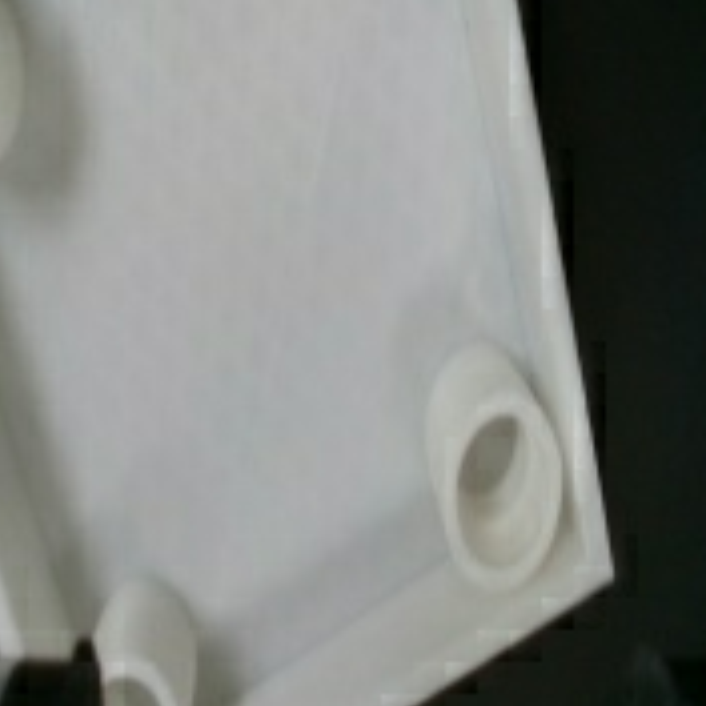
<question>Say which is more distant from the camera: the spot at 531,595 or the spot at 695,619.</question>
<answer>the spot at 695,619</answer>
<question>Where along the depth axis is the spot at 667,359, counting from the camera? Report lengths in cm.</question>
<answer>20.8 centimetres</answer>
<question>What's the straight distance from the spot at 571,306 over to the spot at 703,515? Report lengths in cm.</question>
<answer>6.4 centimetres</answer>
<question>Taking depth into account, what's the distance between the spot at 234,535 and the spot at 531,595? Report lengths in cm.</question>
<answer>9.0 centimetres</answer>
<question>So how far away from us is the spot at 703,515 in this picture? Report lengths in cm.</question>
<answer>21.7 centimetres</answer>
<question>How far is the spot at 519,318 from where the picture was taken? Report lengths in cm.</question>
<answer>19.4 centimetres</answer>
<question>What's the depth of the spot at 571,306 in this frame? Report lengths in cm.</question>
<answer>20.2 centimetres</answer>
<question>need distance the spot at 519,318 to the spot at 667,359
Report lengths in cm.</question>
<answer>5.2 centimetres</answer>
